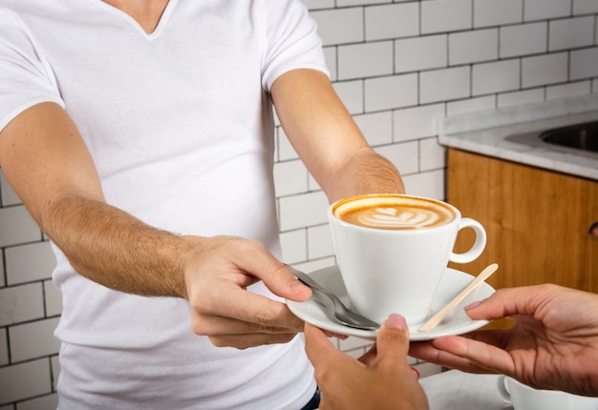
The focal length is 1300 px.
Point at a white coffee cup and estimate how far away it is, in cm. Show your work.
Pixel: (396, 251)
Endpoints: (337, 262), (484, 234)
Size in the image = √((484 - 337)² + (262 - 234)²) = 150 px
Physical size ≈ 11.5 cm
Distance = focal length × physical size / size in the image = 1300 × 11.5 / 150 = 99.7 cm
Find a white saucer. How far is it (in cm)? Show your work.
Pixel: (441, 298)
Endpoints: (287, 304), (487, 297)
Size in the image = √((487 - 287)² + (304 - 297)²) = 200 px
Physical size ≈ 15.7 cm
Distance = focal length × physical size / size in the image = 1300 × 15.7 / 200 = 102.0 cm
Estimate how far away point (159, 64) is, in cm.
131.2
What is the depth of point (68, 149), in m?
1.183
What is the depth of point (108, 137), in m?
1.284
